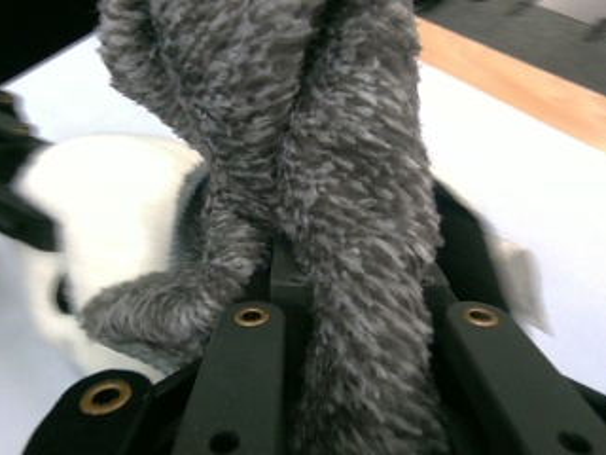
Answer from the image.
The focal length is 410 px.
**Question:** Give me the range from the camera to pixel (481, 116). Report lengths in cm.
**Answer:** From the lens, pixel (481, 116) is about 32.3 cm away.

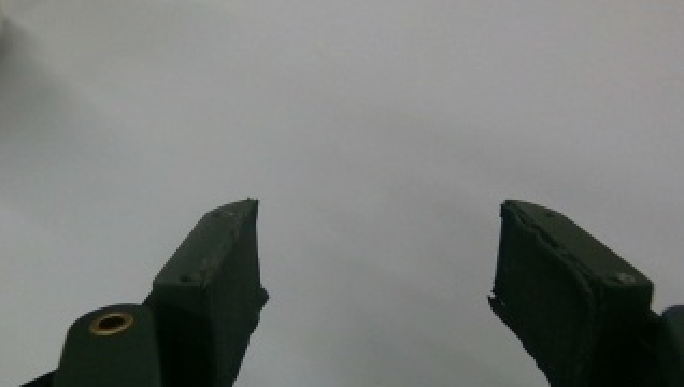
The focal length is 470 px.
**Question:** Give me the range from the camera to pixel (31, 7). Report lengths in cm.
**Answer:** From the lens, pixel (31, 7) is about 25.5 cm away.

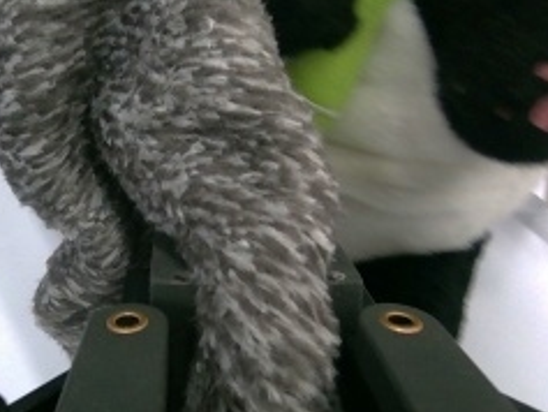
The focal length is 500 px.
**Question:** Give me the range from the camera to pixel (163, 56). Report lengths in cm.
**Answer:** From the lens, pixel (163, 56) is about 8.2 cm away.

